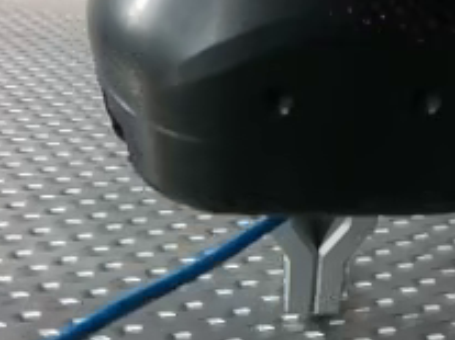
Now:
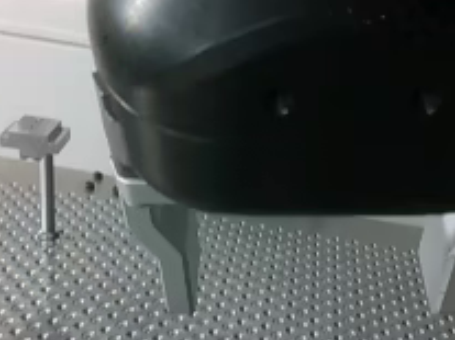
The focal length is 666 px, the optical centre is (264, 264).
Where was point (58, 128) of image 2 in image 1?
out of view
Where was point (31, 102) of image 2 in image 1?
out of view
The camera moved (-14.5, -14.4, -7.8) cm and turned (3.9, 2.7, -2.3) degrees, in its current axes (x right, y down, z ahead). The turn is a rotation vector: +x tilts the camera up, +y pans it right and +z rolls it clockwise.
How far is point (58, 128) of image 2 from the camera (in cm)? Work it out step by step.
Match in image 1: out of view, so can't triangulate
Depth by eye ~ 54.2 cm
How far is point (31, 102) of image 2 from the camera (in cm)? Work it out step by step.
Match in image 1: out of view, so can't triangulate
Depth by eye ~ 118.8 cm
